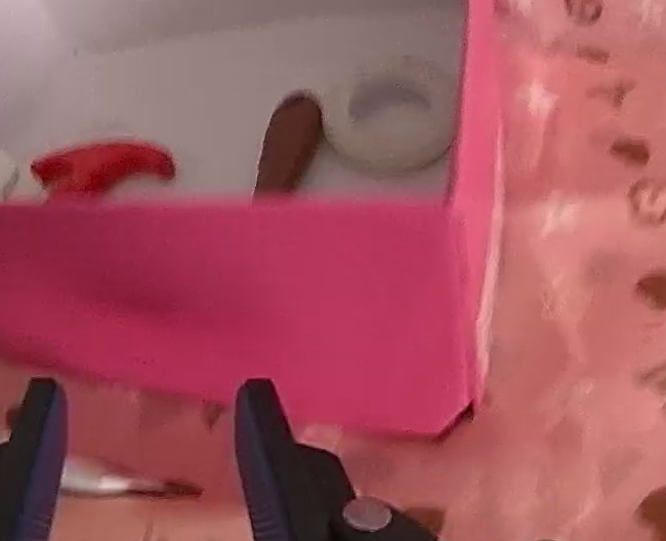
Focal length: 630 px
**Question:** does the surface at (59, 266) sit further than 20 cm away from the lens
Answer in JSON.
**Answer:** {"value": false}

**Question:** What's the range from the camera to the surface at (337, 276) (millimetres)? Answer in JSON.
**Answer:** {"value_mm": 129}

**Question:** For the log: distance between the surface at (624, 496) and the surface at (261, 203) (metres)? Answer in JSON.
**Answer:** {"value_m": 0.136}

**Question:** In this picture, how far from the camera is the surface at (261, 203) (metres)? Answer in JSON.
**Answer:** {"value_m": 0.117}

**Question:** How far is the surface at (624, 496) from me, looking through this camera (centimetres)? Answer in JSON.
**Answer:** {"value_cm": 16.2}

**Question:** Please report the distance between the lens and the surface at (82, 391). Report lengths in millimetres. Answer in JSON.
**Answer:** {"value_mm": 229}

